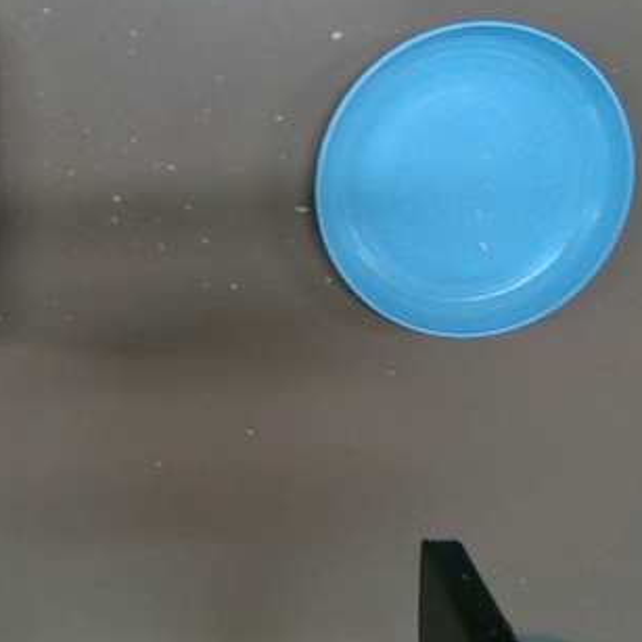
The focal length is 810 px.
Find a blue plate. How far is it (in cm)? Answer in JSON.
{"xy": [475, 157], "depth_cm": 51.6}
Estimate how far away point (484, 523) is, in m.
0.59
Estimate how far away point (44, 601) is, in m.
0.60
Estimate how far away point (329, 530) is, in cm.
59.2
